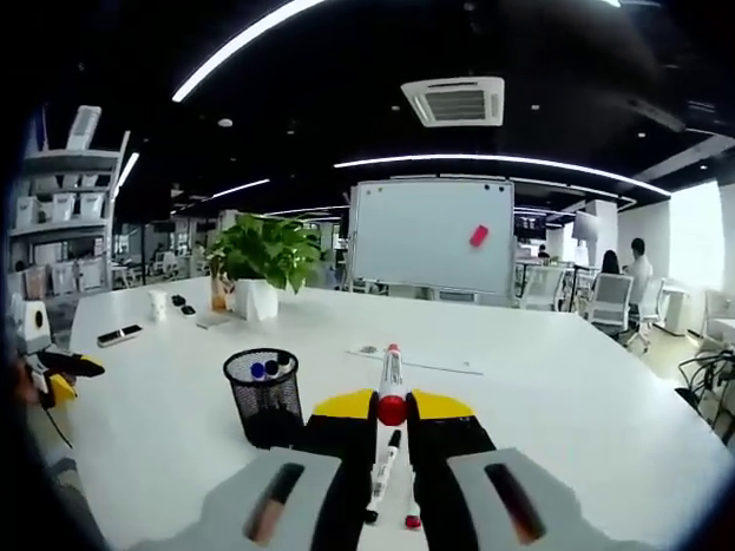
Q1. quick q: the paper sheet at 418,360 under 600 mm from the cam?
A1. Yes

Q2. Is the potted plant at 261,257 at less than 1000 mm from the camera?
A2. Yes

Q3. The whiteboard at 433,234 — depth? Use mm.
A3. Around 1281 mm.

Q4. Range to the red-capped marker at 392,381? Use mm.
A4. Estimated at 120 mm.

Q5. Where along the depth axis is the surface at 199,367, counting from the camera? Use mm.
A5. Around 385 mm.

